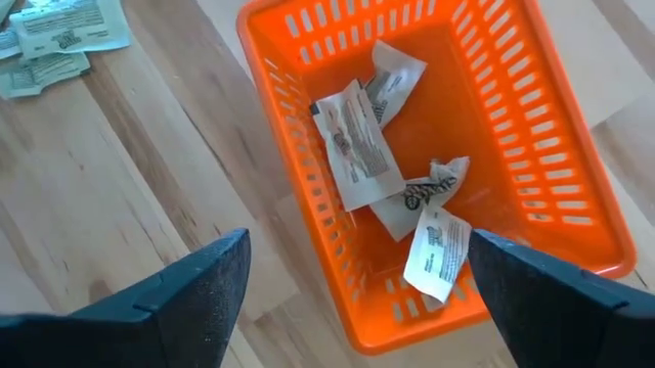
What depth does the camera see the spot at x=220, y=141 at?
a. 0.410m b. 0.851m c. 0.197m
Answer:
c
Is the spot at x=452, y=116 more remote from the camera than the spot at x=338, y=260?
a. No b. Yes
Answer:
b
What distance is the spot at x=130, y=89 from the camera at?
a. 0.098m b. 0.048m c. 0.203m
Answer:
c
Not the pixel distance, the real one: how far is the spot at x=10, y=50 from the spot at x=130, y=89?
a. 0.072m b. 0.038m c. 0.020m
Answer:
a
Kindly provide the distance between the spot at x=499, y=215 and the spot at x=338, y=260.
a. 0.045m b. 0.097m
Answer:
b
